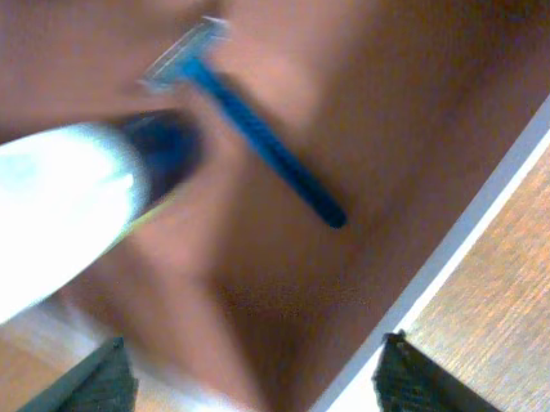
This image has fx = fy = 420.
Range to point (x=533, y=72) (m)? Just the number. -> 0.145
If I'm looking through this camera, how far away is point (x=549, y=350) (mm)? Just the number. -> 233
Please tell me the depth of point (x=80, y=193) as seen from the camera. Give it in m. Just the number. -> 0.121
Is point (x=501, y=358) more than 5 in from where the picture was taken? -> yep
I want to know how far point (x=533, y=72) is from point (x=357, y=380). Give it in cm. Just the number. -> 12.4
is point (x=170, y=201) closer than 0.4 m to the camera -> yep
